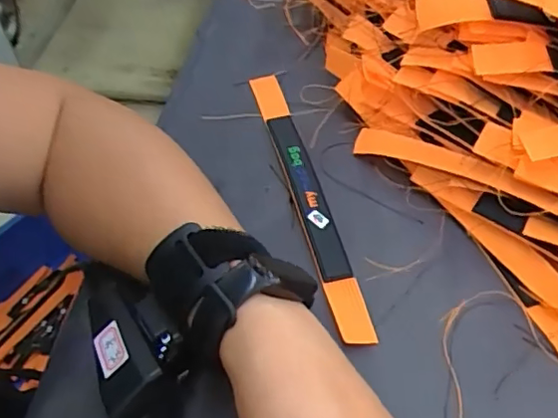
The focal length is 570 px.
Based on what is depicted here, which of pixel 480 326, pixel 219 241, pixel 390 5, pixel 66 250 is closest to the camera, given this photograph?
pixel 219 241

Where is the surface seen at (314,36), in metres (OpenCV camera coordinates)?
(0.028, -0.139, 0.459)

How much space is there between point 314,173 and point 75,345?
0.18 m

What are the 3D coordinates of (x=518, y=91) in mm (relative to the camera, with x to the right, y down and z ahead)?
(140, -69, 334)

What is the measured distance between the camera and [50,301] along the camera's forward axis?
43.40 inches

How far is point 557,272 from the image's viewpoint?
0.32 m

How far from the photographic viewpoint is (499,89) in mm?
334

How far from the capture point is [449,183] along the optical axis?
345 millimetres

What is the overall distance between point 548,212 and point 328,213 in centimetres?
12.5

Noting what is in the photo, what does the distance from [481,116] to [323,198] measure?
0.351 feet

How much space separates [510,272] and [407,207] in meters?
0.07

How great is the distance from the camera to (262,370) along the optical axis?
0.22m

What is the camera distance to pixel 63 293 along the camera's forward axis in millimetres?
1111

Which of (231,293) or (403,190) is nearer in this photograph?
(231,293)

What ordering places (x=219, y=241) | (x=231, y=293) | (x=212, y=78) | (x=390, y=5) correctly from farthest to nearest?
(x=212, y=78) > (x=390, y=5) > (x=219, y=241) > (x=231, y=293)

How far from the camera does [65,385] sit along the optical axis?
0.29 metres

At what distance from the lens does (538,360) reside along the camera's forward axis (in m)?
0.30

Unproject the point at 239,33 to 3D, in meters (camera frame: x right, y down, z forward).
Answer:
(-0.032, -0.144, 0.467)

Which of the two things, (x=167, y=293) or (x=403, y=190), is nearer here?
(x=167, y=293)

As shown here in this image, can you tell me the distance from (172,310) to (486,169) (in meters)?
0.20

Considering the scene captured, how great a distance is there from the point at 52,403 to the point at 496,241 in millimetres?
256

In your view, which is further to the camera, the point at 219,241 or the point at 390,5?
the point at 390,5

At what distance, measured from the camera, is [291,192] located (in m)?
0.37
